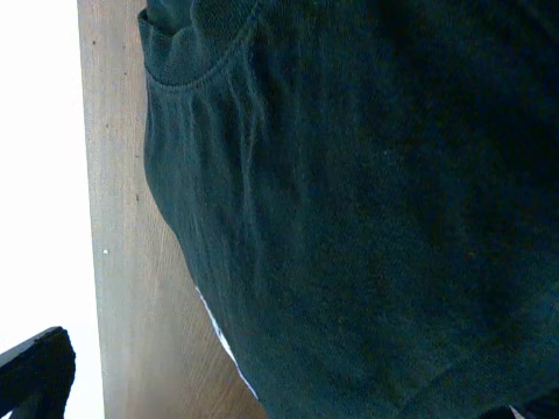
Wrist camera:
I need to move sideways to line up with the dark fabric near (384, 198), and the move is twenty-four millimetres to the right.
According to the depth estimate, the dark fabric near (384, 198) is sixty-nine millimetres from the camera.
